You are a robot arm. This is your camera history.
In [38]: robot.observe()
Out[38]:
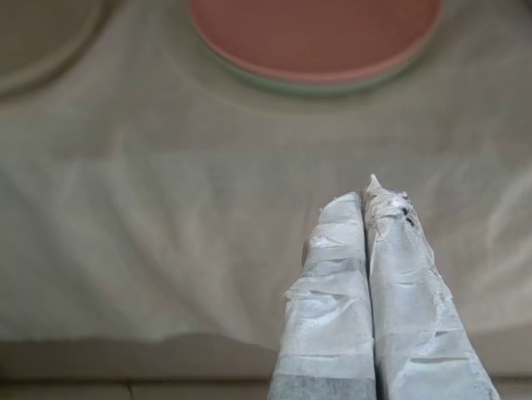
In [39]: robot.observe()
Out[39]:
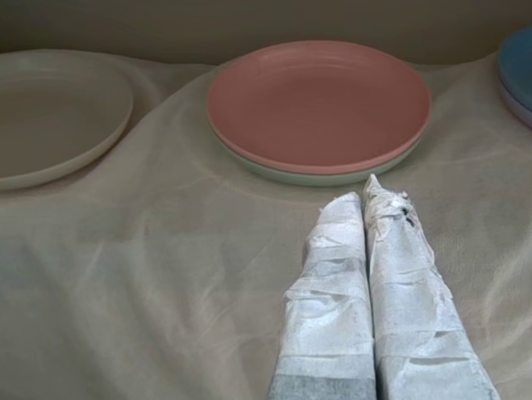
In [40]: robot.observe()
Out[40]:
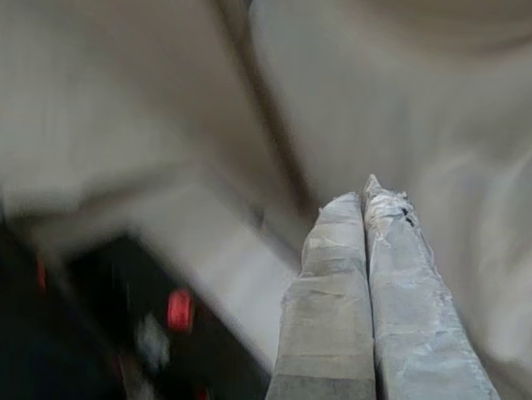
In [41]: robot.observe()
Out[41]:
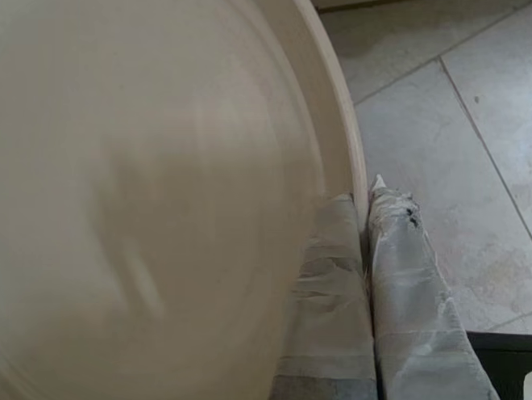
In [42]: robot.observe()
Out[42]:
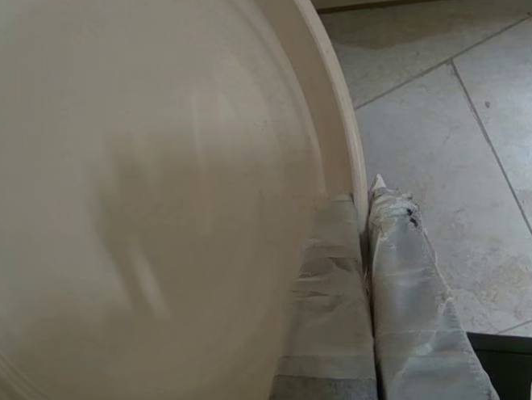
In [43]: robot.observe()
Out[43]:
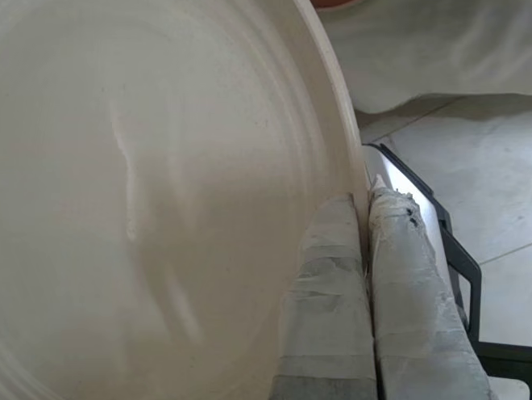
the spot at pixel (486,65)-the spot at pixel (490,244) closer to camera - The spot at pixel (486,65)
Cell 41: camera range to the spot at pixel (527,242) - 59.8 cm
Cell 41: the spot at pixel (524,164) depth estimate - 59.3 cm
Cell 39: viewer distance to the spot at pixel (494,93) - 47.7 cm
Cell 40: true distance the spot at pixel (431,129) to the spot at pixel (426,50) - 5.0 cm
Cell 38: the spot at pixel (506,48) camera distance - 38.7 cm
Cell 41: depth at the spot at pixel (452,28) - 60.9 cm
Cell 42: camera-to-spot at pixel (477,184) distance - 61.3 cm
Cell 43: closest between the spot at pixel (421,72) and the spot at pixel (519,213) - The spot at pixel (421,72)
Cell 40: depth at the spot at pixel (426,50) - 32.8 cm
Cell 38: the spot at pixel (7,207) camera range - 40.7 cm
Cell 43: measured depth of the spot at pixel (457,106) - 103.8 cm
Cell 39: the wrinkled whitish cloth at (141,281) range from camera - 41.8 cm
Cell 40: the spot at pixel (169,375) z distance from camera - 54.5 cm
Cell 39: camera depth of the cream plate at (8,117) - 50.9 cm
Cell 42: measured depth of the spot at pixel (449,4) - 60.9 cm
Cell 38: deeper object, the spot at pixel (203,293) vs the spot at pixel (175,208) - The spot at pixel (203,293)
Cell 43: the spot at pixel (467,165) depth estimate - 103.8 cm
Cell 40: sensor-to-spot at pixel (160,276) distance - 58.5 cm
